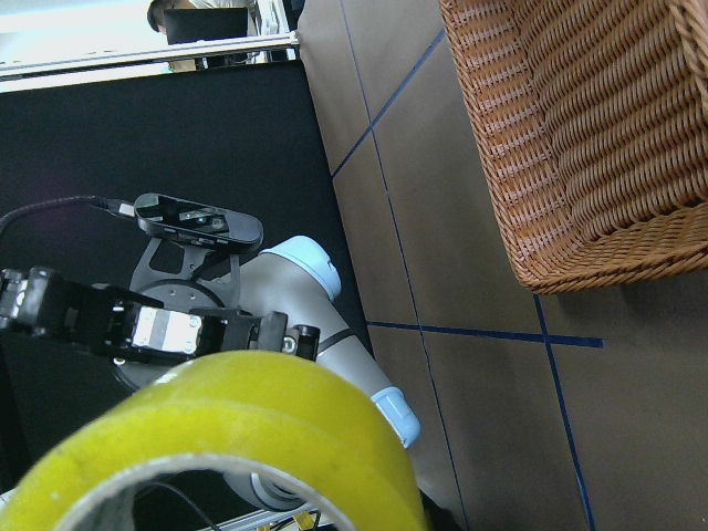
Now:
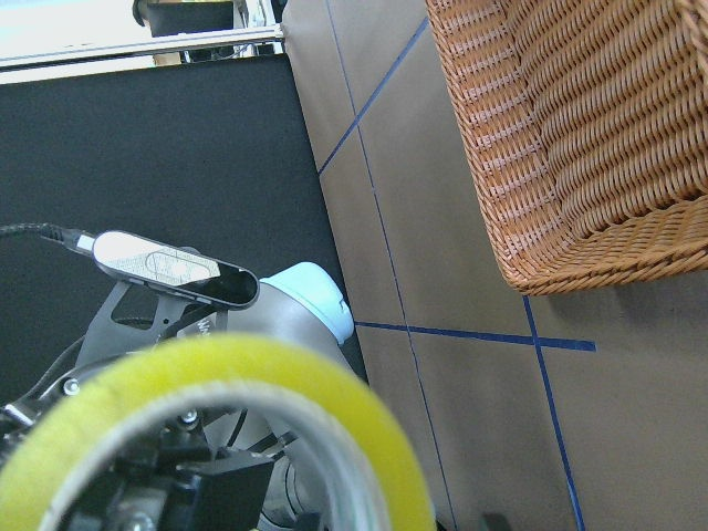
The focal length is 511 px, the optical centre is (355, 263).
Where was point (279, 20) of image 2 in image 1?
[293, 27]
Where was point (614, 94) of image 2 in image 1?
[621, 108]
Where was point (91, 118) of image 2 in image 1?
[112, 123]
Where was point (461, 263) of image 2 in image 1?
[474, 265]
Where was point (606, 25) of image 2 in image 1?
[614, 44]
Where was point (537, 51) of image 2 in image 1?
[548, 66]
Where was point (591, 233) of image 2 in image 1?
[599, 237]
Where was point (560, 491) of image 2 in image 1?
[568, 482]
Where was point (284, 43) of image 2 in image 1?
[299, 50]
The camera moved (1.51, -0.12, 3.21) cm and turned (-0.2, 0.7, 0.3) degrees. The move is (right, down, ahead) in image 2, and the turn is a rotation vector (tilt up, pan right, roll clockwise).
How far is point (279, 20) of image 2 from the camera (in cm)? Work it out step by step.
Same point in image 1: (293, 27)
Lens distortion: small
Without the rotation = (293, 27) rotated by (0.2, -0.7, -0.3) degrees = (285, 25)
Disparity in x = 285 - 279 = 6 px, too small to triangulate
Depth by eye ≈ 139.7 cm
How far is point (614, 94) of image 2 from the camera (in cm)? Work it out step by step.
Same point in image 1: (621, 108)
Lens distortion: small
Without the rotation = (621, 108) rotated by (0.2, -0.7, -0.3) degrees = (613, 106)
Disparity in y = 106 - 94 = 12 px
Pixels from centre = 106 - 263 = -157 px
Depth = (focal length * move down - pixels from centre * move ahead) / disparity = (511 * (-0.12) - (-157) * 3.21) / 12 = (-61.32 - (-503.97)) / 12 = 442.65 / 12 = 36.9 cm
